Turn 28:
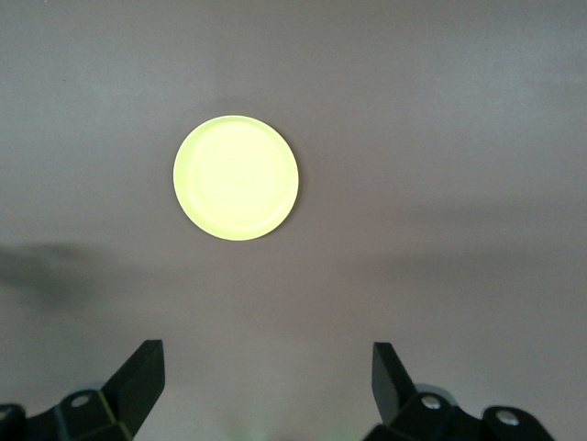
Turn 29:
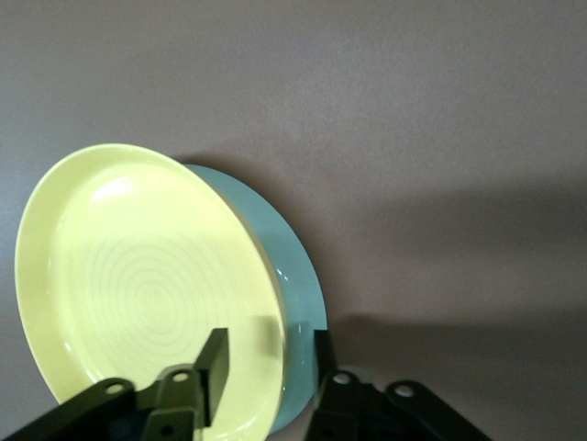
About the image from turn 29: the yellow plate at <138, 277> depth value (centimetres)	22.1
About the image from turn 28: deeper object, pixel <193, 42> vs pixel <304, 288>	pixel <304, 288>
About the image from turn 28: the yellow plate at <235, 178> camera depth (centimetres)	53.5
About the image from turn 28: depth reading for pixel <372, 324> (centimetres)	58.7
